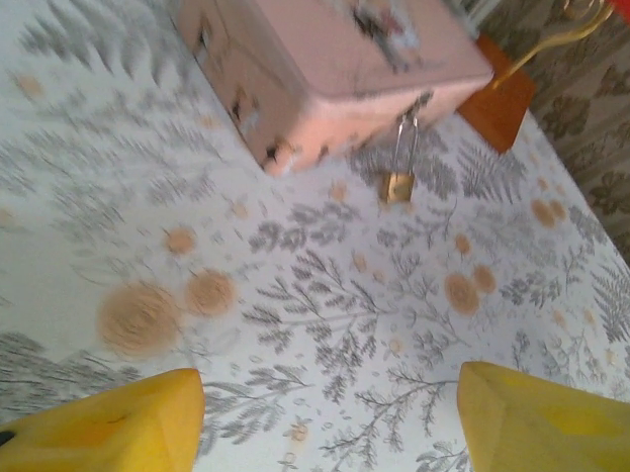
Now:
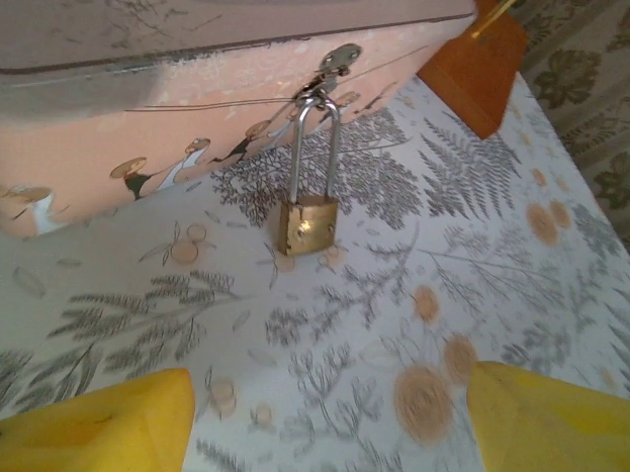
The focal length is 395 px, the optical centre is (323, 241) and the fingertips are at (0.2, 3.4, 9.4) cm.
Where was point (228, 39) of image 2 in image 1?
[386, 85]
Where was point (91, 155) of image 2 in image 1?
[323, 134]
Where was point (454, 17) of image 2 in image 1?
[481, 74]
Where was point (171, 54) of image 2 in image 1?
[369, 92]
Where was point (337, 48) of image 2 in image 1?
[423, 91]
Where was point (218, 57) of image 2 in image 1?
[382, 94]
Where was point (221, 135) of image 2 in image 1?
[362, 135]
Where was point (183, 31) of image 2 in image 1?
[370, 83]
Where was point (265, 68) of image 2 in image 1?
[395, 101]
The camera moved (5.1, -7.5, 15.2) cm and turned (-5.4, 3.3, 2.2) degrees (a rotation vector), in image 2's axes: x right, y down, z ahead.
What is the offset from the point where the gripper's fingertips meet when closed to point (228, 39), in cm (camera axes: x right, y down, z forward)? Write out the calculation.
In image 1: (386, 85)
Lens distortion: small
With the camera's turn undone = (386, 85) rotated by (5.4, -3.3, -2.2) degrees = (358, 40)
Shift in x = 358 - 228 = 130 px
Pixels from centre = 358 - 323 = 35 px
Depth = (focal length × move right - pixels from centre × move ahead) / shift = (395 × 5.1 - 35 × 15.2) / 130 = (2014.5 - 532) / 130 = 1482.5 / 130 = 11.4 cm
Right of the camera = (x - centre x) × depth / focal length = (228 - 323) × 11.4 / 395 = -2.7 cm
Down from the camera = (y - centre y) × depth / focal length = (39 - 241) × 11.4 / 395 = -5.8 cm
Offset = (right, down, depth) - fingertips = (-2.7, -5.8, 11.4) - (0.2, 3.4, 9.4) = (-2.9, -9.2, 2.0) cm
Between the fingers? no
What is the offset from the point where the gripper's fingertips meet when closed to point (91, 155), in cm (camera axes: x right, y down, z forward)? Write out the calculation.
In image 1: (323, 134)
Lens distortion: small
With the camera's turn undone = (323, 134) rotated by (5.4, -3.3, -2.2) degrees = (295, 93)
Shift in x = 295 - 91 = 204 px
Pixels from centre = 295 - 323 = -28 px
Depth = (focal length × move right - pixels from centre × move ahead) / shift = (395 × 5.1 - (-28) × 15.2) / 204 = (2014.5 - (-425.6)) / 204 = 2440.1 / 204 = 12.0 cm
Right of the camera = (x - centre x) × depth / focal length = (91 - 323) × 12.0 / 395 = -7.0 cm
Down from the camera = (y - centre y) × depth / focal length = (155 - 241) × 12.0 / 395 = -2.6 cm
Offset = (right, down, depth) - fingertips = (-7.0, -2.6, 12.0) - (0.2, 3.4, 9.4) = (-7.2, -6.0, 2.6) cm
Between the fingers? no
